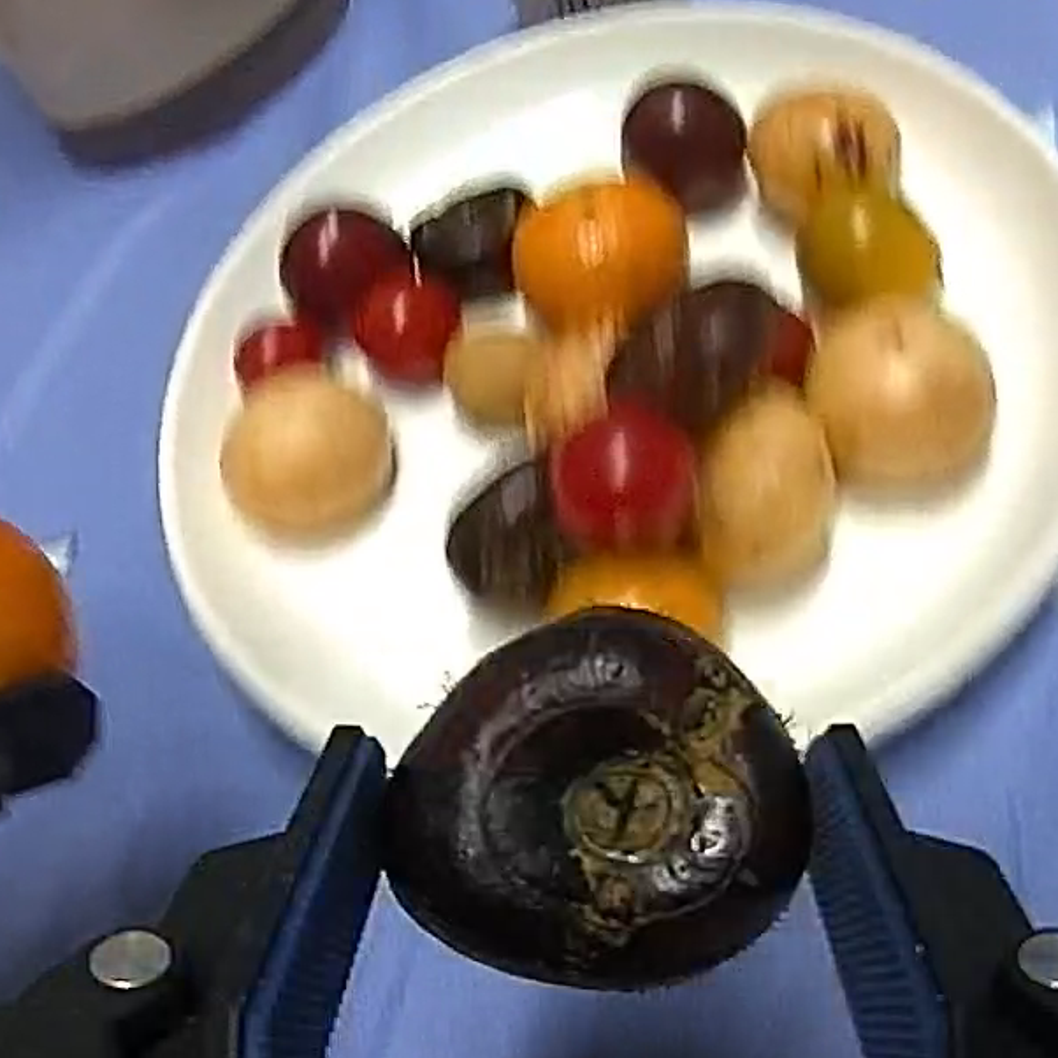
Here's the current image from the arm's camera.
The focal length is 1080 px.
<question>Pick the farther one: the white plate or the dark fruit @ (x=601, y=809). Return JSON.</question>
<answer>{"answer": "white plate"}</answer>
<question>With the gripper opened to 8 centimeters, will the dark fruit @ (x=601, y=809) fit between the fingers? Return JSON.</question>
<answer>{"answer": true}</answer>
